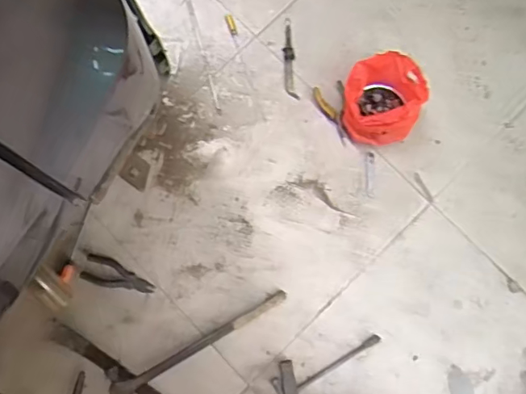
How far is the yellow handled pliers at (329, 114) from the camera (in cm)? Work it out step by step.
Opposite edges: (340, 80), (344, 145)
Physical size parallel to the image plane: about 15.7 cm
Size in the image = sqrt((344 - 340)^2 + (145 - 80)^2) = 65 px
Focal length: about 520 px
Depth = focal length * physical size / size in the image = 520 * 15.7 / 65 = 125.6 cm
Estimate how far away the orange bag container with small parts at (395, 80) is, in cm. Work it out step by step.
Opposite edges: (385, 51), (385, 145)
Physical size parallel to the image plane: about 21.3 cm
Size in the image = 145 - 51 = 94 px
Depth = focal length * physical size / size in the image = 520 * 21.3 / 94 = 117.8 cm
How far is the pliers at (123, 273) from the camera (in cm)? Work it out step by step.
Opposite edges: (82, 270), (153, 292)
Physical size parallel to the image plane: about 17.3 cm
Size in the image = sqrt((153 - 82)^2 + (292 - 270)^2) = 74 px
Depth = focal length * physical size / size in the image = 520 * 17.3 / 74 = 121.6 cm
